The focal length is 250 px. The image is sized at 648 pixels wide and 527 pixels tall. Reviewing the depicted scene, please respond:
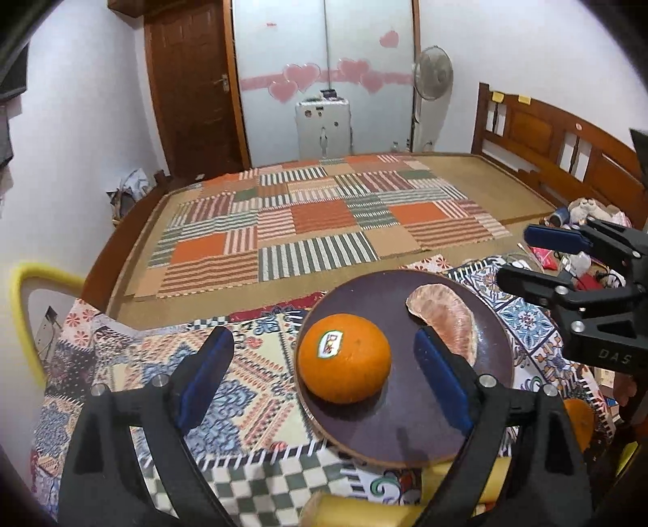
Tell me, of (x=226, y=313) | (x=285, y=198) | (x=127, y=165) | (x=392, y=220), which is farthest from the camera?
(x=127, y=165)

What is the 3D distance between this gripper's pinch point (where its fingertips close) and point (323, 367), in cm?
3.7

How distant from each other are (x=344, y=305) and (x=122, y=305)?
63.7 cm

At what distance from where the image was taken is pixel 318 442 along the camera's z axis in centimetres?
15.7

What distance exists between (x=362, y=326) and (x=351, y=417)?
72 mm

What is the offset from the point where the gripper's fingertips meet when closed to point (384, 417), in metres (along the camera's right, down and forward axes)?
(0.046, 0.084, 0.030)

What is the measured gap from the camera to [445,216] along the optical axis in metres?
0.741

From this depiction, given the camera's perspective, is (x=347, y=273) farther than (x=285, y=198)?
No

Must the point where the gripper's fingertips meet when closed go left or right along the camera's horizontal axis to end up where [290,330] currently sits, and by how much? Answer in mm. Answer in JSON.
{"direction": "left", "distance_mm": 34}

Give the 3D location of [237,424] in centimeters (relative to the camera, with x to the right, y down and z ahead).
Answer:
(-7.4, 13.6, 16.8)

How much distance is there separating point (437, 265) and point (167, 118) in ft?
8.779

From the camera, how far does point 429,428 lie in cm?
14.6

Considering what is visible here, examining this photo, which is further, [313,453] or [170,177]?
[170,177]

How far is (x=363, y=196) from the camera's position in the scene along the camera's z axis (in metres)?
0.851

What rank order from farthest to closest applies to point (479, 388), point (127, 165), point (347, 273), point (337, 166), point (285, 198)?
1. point (127, 165)
2. point (337, 166)
3. point (285, 198)
4. point (347, 273)
5. point (479, 388)

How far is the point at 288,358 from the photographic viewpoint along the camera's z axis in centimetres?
21.8

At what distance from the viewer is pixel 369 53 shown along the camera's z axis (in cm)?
144.2

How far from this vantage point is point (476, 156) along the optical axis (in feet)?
4.297

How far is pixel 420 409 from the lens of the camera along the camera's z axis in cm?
16.2

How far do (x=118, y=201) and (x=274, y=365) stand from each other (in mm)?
1732

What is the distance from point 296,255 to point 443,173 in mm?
865

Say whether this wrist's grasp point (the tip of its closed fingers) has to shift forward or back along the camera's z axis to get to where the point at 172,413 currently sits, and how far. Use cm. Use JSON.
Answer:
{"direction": "back", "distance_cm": 7.4}

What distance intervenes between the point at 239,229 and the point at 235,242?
0.069 meters

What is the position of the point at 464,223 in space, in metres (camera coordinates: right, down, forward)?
(0.449, -0.126, 0.709)

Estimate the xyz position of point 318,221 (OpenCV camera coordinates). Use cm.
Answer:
(-2.0, -12.1, 73.9)

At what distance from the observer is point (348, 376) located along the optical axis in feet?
0.472

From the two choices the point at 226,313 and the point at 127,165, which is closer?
the point at 226,313
